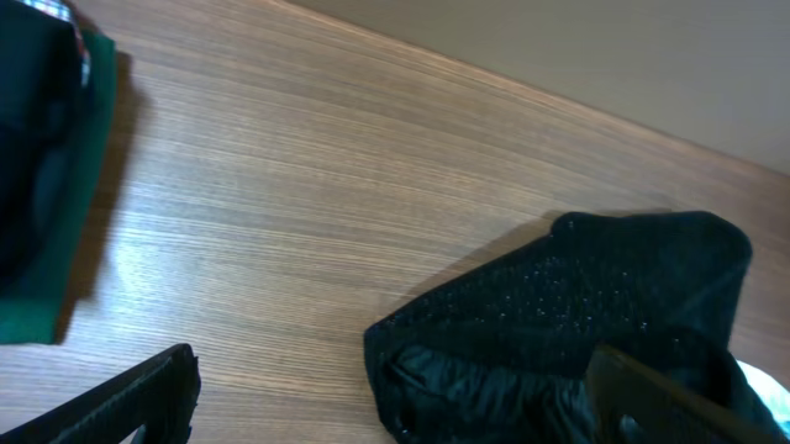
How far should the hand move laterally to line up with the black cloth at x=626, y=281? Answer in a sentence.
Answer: Lining my fingers up with the black cloth at x=626, y=281 takes a sideways move of 236 mm to the right.
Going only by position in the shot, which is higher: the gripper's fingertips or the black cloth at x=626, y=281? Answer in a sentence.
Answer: In the shot, the black cloth at x=626, y=281 appears higher than the gripper's fingertips.
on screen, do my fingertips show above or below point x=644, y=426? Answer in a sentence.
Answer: The fingertips appear above point x=644, y=426 in the frame.
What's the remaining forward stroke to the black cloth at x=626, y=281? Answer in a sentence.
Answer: The forward distance from the fingertips along the approach axis to the black cloth at x=626, y=281 is 269 mm.
